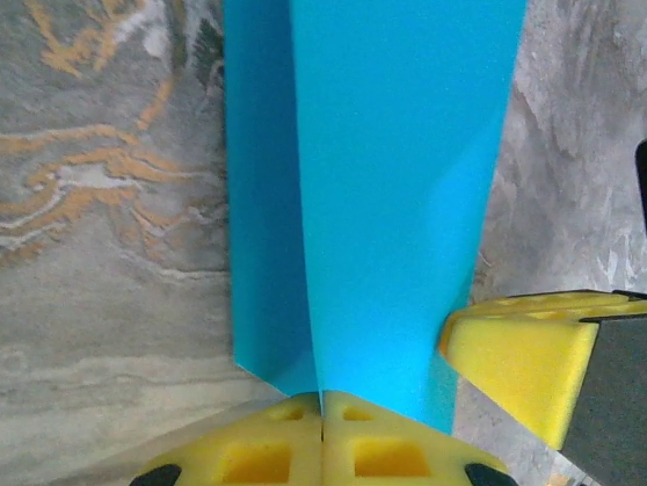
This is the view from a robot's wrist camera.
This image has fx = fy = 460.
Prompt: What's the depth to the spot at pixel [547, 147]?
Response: Around 182mm

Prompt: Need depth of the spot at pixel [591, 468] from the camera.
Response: Around 119mm

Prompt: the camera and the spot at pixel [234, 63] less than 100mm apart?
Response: Yes

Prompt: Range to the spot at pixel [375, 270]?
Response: Around 112mm

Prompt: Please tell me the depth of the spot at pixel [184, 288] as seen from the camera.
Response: Around 77mm

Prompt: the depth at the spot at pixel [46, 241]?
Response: Around 60mm

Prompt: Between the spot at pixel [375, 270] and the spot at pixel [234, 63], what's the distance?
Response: Around 59mm

